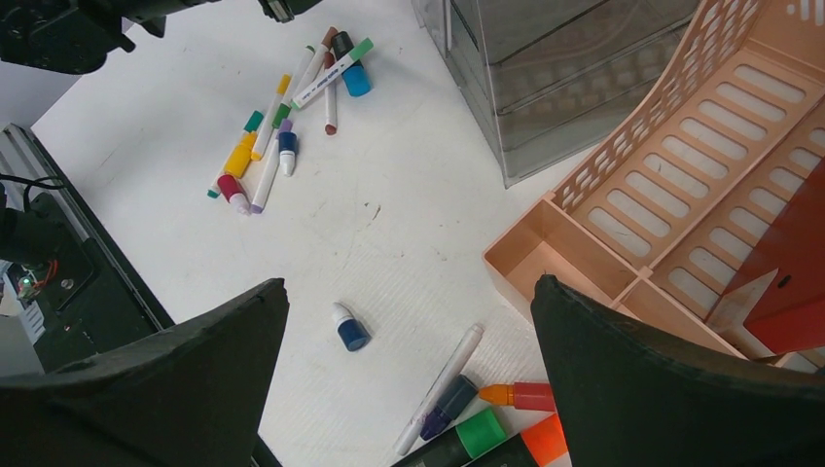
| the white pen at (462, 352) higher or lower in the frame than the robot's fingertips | lower |
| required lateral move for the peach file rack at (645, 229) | right |
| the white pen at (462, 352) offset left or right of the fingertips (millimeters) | 43 right |
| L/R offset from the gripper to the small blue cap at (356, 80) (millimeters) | 65 left |
